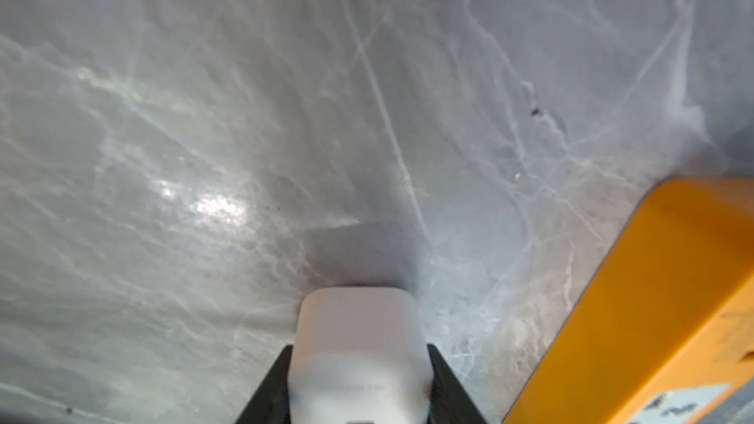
whats the distance gripper tips -> the white power strip at column 358, row 344
Roughly is fine.
=> approximately 1 in
